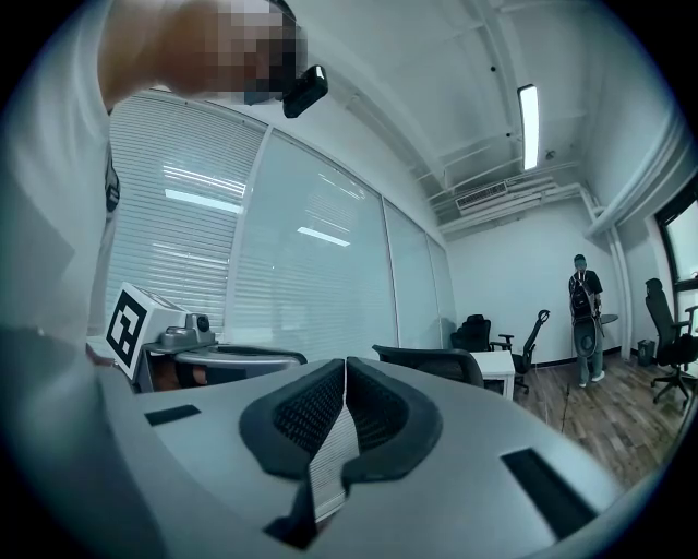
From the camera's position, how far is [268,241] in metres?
0.68

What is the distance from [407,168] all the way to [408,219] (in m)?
1.19

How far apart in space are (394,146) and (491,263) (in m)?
2.57

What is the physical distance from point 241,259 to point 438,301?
7.488 ft

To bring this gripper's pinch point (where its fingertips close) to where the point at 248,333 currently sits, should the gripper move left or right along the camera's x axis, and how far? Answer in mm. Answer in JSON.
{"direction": "left", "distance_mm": 376}

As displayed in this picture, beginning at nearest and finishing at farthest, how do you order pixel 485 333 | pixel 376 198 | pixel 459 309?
pixel 376 198
pixel 485 333
pixel 459 309

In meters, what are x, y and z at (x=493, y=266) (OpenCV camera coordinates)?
(2.583, -0.170, 2.401)

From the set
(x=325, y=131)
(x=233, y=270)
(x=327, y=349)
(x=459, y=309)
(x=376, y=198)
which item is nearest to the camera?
(x=233, y=270)

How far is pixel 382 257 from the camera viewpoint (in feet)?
4.25

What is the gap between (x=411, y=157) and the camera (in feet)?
7.01

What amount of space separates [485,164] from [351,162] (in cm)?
244.2

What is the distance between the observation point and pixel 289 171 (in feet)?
2.68

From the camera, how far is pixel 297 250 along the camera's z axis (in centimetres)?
77.4

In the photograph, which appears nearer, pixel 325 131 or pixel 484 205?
pixel 325 131

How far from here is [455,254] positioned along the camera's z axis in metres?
2.91

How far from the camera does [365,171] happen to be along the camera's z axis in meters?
1.39

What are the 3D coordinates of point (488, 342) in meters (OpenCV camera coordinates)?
(2.160, 1.029, 2.020)

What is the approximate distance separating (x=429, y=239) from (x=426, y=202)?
2.807 feet

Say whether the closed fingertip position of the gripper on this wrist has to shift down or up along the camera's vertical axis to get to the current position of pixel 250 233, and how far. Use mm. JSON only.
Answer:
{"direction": "up", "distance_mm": 236}

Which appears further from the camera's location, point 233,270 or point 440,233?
point 440,233

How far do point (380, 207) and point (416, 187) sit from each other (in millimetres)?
1534

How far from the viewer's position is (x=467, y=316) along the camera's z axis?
2650 millimetres

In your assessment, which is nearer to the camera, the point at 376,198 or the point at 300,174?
the point at 300,174

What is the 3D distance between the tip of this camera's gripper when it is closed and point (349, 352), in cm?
84.3

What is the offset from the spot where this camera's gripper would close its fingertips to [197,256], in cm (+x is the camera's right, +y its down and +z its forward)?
(-53.6, -12.6, 35.8)

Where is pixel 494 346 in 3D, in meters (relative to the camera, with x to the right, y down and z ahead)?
(2.360, 1.144, 2.044)

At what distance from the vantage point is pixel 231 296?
532mm
